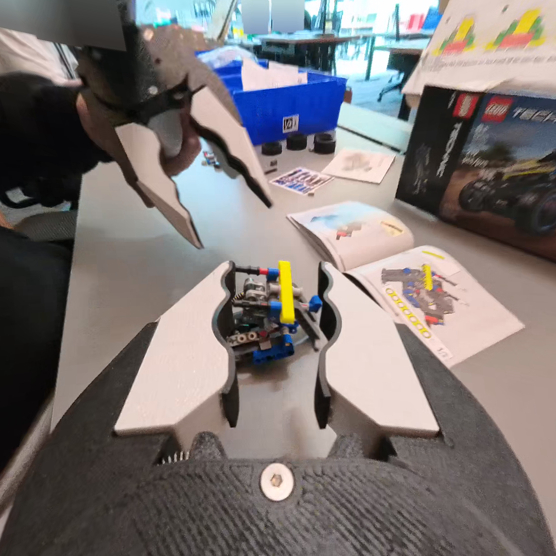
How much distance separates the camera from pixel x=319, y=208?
Pixel x=319, y=208 sits about 40.3 cm away.
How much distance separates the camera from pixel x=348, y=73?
Pixel x=348, y=73 sits about 502.4 cm away.
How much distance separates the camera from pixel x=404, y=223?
Pixel x=404, y=223 sits about 37.2 cm away.
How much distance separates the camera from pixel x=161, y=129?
Pixel x=161, y=129 sits about 23.5 cm away.
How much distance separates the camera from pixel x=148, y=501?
Pixel x=148, y=501 sits about 4.5 cm away.
